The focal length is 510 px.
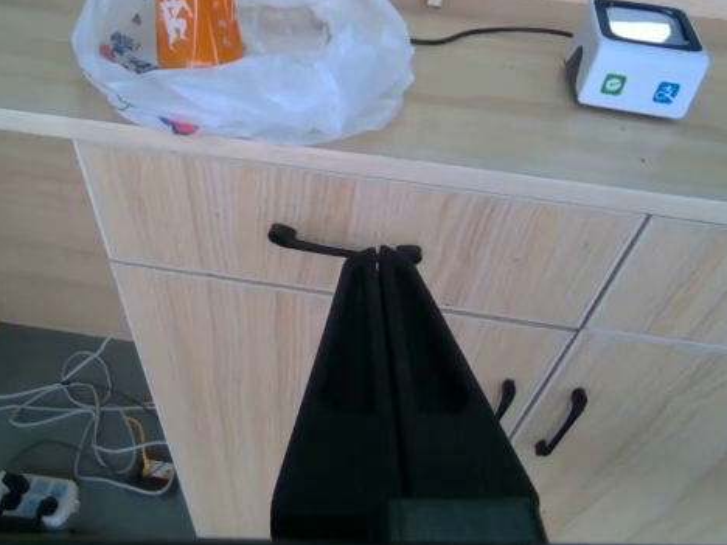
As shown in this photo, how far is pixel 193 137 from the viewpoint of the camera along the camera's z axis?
386mm

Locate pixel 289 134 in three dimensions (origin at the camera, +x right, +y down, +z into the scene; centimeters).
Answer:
(-4.9, -9.5, 36.2)

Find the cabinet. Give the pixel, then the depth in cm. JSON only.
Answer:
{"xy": [497, 275], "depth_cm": 45.5}

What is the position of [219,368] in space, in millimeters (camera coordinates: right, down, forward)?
(-163, 112, 595)

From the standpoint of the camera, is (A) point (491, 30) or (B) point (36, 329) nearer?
(A) point (491, 30)

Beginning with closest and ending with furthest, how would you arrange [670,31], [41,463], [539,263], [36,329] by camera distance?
[539,263]
[670,31]
[41,463]
[36,329]

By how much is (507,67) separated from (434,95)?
118 mm

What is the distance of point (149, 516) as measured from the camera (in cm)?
109.5

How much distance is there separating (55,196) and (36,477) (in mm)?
605

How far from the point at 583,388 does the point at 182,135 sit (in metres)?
0.46

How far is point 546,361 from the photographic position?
1.720 ft

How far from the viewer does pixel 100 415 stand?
1227mm

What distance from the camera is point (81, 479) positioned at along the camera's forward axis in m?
1.13

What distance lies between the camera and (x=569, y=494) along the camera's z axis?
704 millimetres

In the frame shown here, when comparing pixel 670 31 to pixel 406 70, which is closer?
pixel 406 70

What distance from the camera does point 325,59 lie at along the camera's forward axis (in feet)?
1.08

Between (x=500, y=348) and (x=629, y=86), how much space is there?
0.26 metres

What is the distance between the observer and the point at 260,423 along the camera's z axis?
0.67 m
